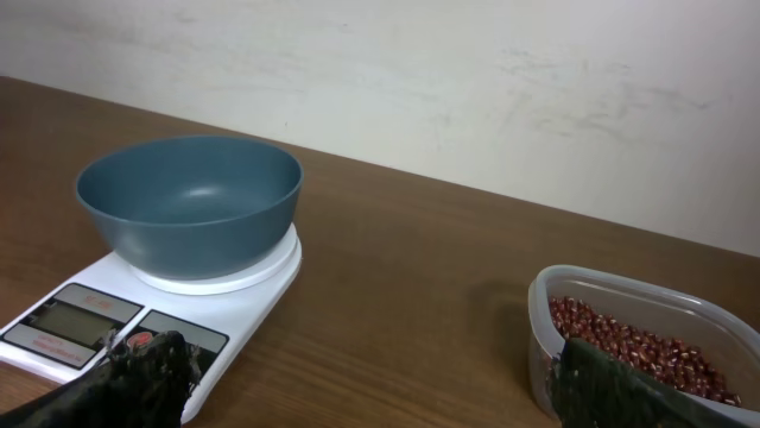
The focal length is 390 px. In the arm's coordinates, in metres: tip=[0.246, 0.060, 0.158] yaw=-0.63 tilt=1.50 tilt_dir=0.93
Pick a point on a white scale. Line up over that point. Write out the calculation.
White scale: pixel (112, 296)
Going straight down, the gripper lands: below the picture
Offset right in the picture ≈ -0.188 m
Offset up in the picture ≈ 0.159 m
Picture right, in the arm's axes = (cos(yaw), sin(yaw)) = (cos(-0.63), sin(-0.63)) = (0.808, -0.589)
Picture up, in the arm's axes = (-sin(yaw), cos(yaw)) = (0.589, 0.808)
Move = offset right · picture right + offset up · picture up = -0.188 · (0.808, -0.589) + 0.159 · (0.589, 0.808) = (-0.058, 0.239) m
Goal = tip + move = (0.246, 0.060) + (-0.058, 0.239) = (0.188, 0.299) m
Length of the move = √((-0.058)² + 0.239²) = 0.246 m
Lined up before moving (within 0.02 m)? 0.246 ≥ 0.02, so no
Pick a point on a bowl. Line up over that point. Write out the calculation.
Bowl: pixel (188, 197)
Going straight down, the gripper lands: below the picture
Offset right in the picture ≈ -0.176 m
Offset up in the picture ≈ 0.273 m
Picture right, in the arm's axes = (cos(yaw), sin(yaw)) = (cos(-0.63), sin(-0.63)) = (0.808, -0.589)
Picture up, in the arm's axes = (-sin(yaw), cos(yaw)) = (0.589, 0.808)
Move = offset right · picture right + offset up · picture up = -0.176 · (0.808, -0.589) + 0.273 · (0.589, 0.808) = (0.019, 0.324) m
Goal = tip + move = (0.246, 0.060) + (0.019, 0.324) = (0.265, 0.384) m
Length of the move = √(0.019² + 0.324²) = 0.325 m
Lined up before moving (within 0.02 m)? 0.325 ≥ 0.02, so no
